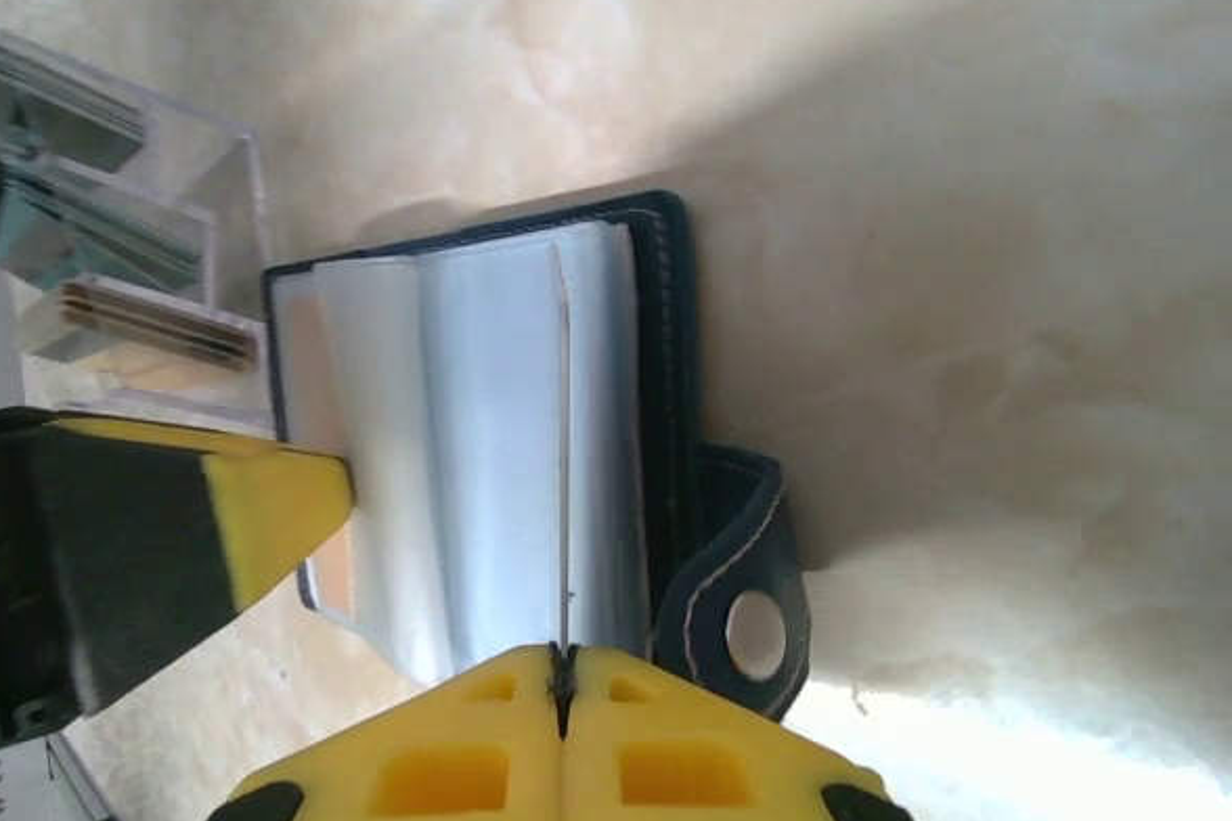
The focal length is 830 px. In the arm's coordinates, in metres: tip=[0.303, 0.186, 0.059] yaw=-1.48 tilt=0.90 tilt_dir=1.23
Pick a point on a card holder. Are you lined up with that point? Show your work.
Card holder: pixel (721, 556)
Where the gripper would land, going straight down: (805, 589)
Gap right in the image ≈ 0.005 m, ignoring height (the point only appears left of the landing spot because of the viewpoint)
Gap up in the image ≈ 0.013 m
Image right, in the arm's axes = (cos(yaw), sin(yaw)) = (cos(-1.48), sin(-1.48)) = (0.091, -0.996)
Image up, in the arm's axes = (-sin(yaw), cos(yaw)) = (0.996, 0.091)
Move = gap right × image right + gap up × image up = 0.005 × (0.091, -0.996) + 0.013 × (0.996, 0.091) = (0.013, -0.004) m
Goal = tip + move = (0.303, 0.186) + (0.013, -0.004) = (0.316, 0.182) m
Distance to move = √(0.013² + (-0.004)²) = 0.014 m
Lined up (within 0.02 m)? 0.014 < 0.02, so yes
